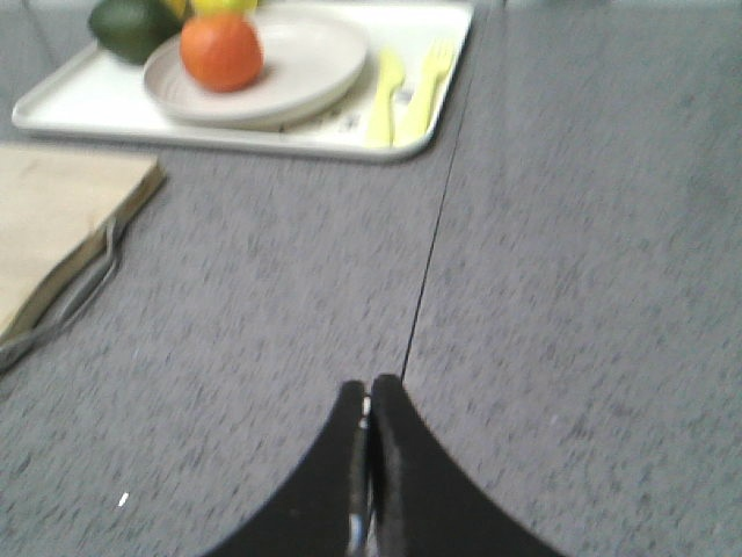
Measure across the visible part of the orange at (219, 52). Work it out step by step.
Real span ≈ 6.9 cm
Edge pixels: (180, 52), (261, 52)
Span in the image = 261 - 180 = 81 px
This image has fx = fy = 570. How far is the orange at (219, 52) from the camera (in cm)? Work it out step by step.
Depth = focal length · real span / span in the image = 570 · 6.9 / 81 = 48.6 cm
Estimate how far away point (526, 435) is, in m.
0.262
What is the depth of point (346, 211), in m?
0.395
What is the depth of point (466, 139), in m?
0.449
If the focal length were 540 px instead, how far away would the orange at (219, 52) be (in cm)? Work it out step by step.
Depth = focal length · real span / span in the image = 540 · 6.9 / 81 = 46.0 cm
